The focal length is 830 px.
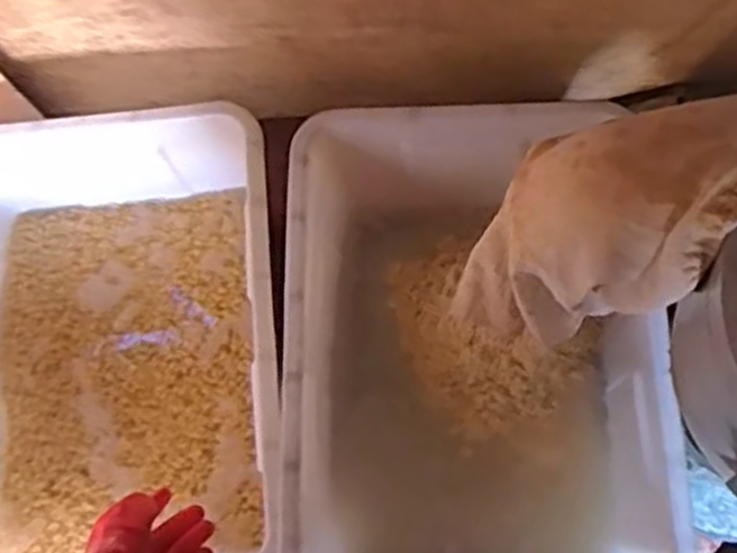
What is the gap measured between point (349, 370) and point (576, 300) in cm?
49.8

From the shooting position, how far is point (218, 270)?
117.7 centimetres

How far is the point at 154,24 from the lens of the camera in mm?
1078

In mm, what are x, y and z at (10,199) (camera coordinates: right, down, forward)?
(-486, -106, 1178)

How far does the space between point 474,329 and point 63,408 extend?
553 millimetres

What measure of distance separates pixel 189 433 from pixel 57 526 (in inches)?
7.49

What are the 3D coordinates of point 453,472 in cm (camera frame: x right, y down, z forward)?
(11.2, 25.3, 107.7)

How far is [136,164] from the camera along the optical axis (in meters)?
1.157

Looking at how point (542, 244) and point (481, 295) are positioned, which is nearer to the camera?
point (542, 244)

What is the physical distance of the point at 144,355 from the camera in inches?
45.17

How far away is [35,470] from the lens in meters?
1.113

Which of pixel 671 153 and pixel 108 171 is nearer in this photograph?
pixel 671 153

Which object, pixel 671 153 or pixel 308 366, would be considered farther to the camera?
pixel 308 366

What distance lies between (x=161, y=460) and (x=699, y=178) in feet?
2.549

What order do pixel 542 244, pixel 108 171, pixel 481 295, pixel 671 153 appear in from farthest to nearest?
1. pixel 108 171
2. pixel 481 295
3. pixel 542 244
4. pixel 671 153

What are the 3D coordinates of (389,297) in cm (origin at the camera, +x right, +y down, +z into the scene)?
(3.2, 2.9, 116.0)

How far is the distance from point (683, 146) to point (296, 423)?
52.1 centimetres

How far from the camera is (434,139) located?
107.3 cm

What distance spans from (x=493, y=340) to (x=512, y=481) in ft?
0.602

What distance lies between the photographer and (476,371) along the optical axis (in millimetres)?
1084

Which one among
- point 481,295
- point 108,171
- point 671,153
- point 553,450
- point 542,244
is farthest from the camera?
point 108,171

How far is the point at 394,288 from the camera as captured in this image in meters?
1.158

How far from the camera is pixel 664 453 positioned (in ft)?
2.864
